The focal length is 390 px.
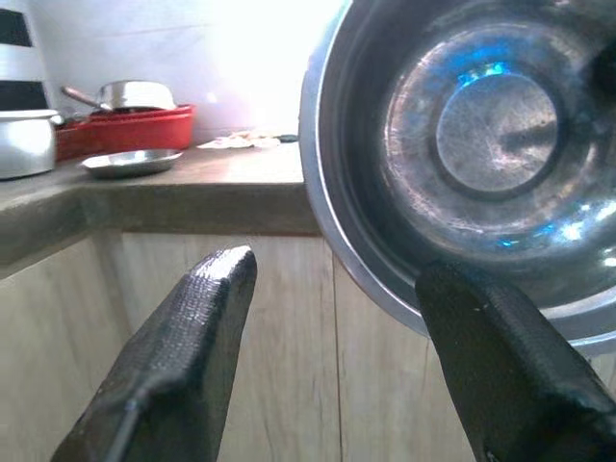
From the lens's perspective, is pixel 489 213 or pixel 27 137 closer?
pixel 489 213

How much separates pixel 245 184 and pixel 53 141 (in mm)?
523

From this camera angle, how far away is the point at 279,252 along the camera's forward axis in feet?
2.160

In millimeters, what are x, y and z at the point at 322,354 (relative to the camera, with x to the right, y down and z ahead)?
(22, 233, 727)

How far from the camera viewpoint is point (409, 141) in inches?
8.01

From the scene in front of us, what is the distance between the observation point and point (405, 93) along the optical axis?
19.7 centimetres

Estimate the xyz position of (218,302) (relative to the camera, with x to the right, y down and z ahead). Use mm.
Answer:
(-17, 14, 72)

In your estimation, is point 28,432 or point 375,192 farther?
point 28,432

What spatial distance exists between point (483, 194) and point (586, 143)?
5.0 centimetres

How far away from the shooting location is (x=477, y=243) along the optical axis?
199 mm

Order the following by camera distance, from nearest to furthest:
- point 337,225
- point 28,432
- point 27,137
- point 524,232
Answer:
point 337,225 → point 524,232 → point 28,432 → point 27,137

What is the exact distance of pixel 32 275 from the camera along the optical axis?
591mm

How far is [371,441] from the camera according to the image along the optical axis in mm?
784

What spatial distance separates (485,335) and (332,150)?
0.395ft

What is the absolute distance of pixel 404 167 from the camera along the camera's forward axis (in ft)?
0.668

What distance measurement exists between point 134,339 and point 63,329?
0.712 m

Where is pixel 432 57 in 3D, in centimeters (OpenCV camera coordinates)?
(5.9, -8.4, 19.1)

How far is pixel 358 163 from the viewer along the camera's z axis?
0.189 m

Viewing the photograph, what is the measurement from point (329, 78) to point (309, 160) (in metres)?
0.035

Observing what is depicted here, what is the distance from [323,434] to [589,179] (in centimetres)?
77.1

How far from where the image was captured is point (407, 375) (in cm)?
70.7

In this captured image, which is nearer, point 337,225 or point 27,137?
point 337,225

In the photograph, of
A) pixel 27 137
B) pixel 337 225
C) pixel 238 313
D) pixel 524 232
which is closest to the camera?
pixel 238 313
